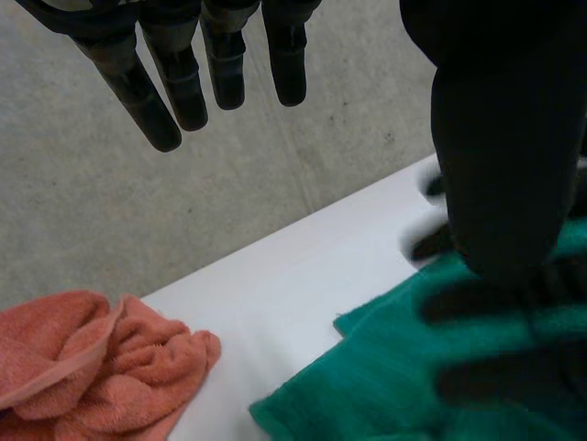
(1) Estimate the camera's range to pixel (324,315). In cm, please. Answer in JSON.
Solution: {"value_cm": 36.2}
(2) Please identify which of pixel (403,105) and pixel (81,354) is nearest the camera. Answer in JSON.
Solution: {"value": "pixel (81,354)"}
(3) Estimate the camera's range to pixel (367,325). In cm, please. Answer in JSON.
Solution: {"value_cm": 29.9}
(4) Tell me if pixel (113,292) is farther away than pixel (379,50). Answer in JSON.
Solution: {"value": false}
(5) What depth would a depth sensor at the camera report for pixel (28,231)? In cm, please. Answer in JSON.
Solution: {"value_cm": 52.6}
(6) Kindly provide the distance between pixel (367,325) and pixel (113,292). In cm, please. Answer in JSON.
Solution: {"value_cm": 45.7}
